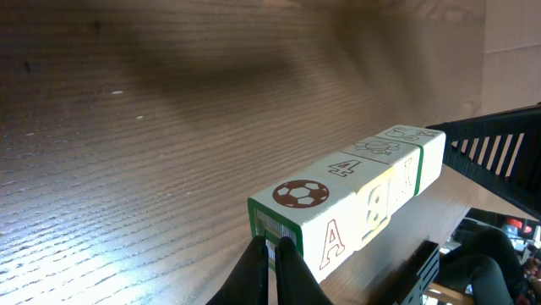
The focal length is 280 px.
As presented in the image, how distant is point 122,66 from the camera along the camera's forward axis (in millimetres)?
154

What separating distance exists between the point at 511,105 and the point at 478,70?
120 mm

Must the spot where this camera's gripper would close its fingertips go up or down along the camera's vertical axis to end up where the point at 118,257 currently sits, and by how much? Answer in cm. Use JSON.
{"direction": "down", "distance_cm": 2.8}

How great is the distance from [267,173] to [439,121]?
42.3 centimetres

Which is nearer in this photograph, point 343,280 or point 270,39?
point 270,39

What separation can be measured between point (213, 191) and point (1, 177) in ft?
0.369

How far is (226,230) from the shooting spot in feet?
0.694

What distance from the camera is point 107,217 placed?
15.6 cm

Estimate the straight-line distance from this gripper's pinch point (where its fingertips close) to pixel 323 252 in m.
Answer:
0.019

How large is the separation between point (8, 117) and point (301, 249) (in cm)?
14.4

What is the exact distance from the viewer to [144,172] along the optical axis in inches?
6.58

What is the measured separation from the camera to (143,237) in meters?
0.170

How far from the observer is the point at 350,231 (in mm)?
106

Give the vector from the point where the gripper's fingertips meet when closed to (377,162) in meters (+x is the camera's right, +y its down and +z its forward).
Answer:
(0.048, -0.030, 0.027)

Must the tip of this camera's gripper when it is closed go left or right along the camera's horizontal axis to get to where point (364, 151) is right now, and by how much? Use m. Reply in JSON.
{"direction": "right", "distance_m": 0.046}

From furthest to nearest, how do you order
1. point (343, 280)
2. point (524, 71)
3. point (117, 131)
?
point (524, 71), point (343, 280), point (117, 131)

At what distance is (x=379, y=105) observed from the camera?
0.349m

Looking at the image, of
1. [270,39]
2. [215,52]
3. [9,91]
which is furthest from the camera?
[270,39]

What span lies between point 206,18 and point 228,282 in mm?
174

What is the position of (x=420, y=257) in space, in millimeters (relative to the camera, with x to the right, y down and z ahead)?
(262, 185, 482)

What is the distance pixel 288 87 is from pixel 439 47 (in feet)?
1.230

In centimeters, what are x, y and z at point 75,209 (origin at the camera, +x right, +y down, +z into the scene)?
(-10.5, 3.0, 14.5)

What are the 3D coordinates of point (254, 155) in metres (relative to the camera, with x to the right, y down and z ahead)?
(-0.014, 0.002, 0.223)

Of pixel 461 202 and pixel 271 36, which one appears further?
pixel 461 202

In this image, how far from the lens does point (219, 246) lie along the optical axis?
20.8 cm

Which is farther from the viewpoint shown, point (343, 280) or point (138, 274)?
point (343, 280)

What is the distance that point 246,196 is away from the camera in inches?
8.70
